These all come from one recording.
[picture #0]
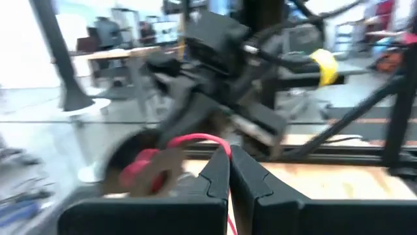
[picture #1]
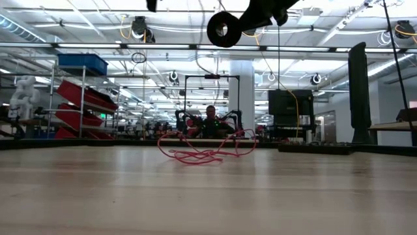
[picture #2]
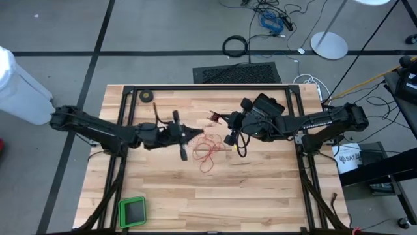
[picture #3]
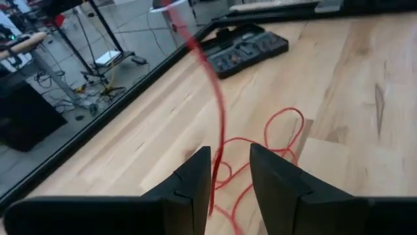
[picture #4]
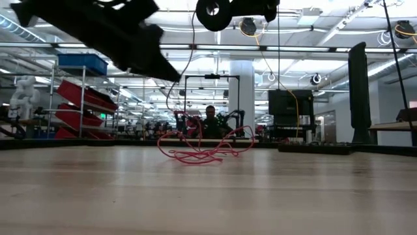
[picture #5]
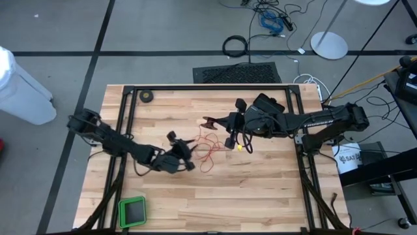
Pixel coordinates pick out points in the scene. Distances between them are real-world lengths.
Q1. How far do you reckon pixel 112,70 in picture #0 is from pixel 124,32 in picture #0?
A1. 0.87 m

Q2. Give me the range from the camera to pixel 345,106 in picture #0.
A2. 2.70 m

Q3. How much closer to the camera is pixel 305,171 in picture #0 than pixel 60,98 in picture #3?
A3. 1.85 m

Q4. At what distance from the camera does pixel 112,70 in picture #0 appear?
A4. 3.36 m

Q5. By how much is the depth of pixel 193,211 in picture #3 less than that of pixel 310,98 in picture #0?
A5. 2.87 m

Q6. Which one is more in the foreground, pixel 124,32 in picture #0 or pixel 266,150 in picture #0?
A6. pixel 266,150 in picture #0

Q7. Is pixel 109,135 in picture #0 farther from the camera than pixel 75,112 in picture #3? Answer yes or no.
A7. yes

